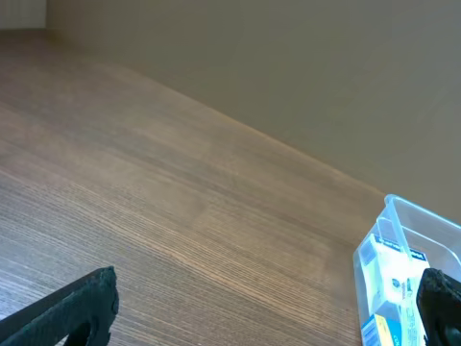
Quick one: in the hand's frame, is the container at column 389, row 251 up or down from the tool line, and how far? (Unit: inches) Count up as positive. -6.0
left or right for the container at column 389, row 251 right
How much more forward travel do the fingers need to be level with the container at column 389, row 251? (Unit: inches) 7.8
